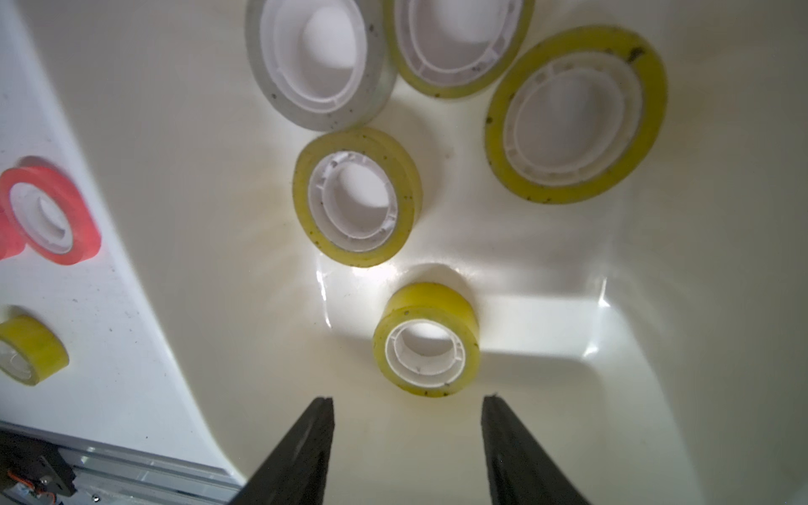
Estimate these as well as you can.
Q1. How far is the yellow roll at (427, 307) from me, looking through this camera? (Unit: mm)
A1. 117

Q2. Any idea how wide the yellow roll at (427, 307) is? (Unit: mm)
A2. 46

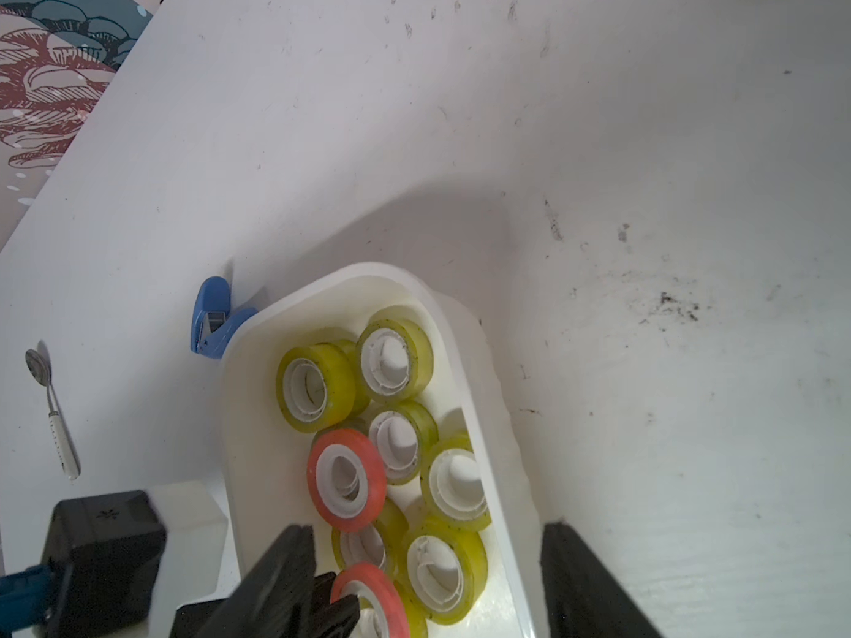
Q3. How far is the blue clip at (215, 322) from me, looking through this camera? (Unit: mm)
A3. 330

